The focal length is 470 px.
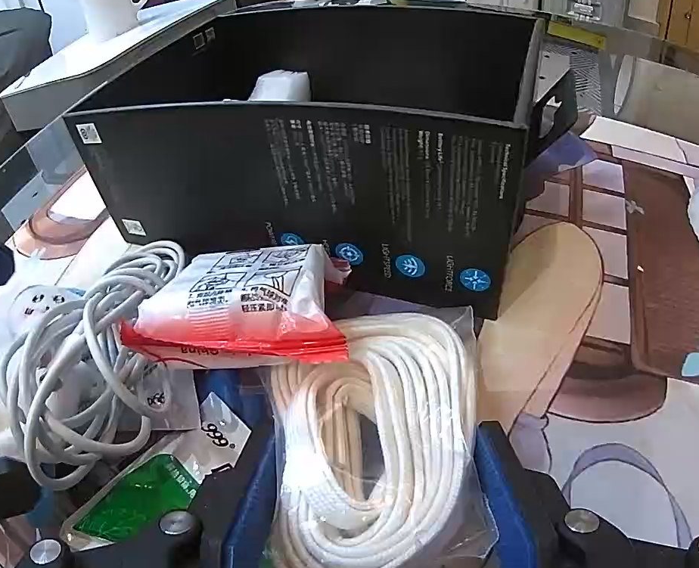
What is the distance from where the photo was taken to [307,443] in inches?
4.13

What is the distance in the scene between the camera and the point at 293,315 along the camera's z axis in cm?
11.7

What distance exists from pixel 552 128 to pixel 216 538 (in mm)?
156

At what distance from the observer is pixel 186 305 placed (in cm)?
12.0

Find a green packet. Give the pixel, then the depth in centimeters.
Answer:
[144, 493], 12.3 centimeters

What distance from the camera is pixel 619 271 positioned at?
163mm

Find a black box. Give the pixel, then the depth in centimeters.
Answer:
(326, 175), 13.7 centimeters

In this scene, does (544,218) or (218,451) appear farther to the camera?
(544,218)

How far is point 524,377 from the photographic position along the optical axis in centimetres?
13.8

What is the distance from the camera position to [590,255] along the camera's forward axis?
17.0 cm

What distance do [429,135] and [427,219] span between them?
28 mm

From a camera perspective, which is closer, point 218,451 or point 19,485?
point 19,485

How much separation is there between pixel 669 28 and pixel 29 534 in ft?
8.422

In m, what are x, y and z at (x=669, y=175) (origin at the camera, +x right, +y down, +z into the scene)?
(0.173, -0.063, 0.205)

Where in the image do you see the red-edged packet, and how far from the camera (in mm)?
[243,311], 118 mm

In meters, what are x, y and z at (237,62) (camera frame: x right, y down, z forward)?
(-0.065, -0.128, 0.241)

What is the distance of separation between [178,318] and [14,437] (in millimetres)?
62

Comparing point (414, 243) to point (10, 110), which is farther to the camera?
point (10, 110)

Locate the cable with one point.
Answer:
[84, 372]

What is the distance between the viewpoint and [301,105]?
0.121 meters

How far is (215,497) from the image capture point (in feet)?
0.273

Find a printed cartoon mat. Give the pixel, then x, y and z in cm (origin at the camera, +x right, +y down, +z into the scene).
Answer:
(697, 327), at (13.2, 1.4, 14.0)
